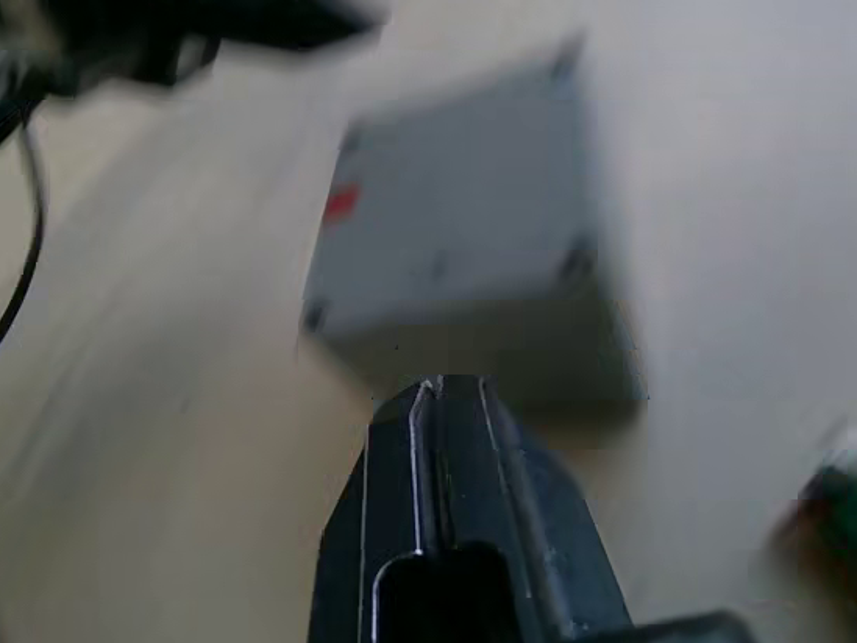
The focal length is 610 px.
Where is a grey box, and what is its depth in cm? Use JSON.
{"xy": [465, 261], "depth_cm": 13.4}
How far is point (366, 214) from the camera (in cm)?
15.8
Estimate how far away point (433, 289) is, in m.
0.133
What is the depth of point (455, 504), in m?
0.067
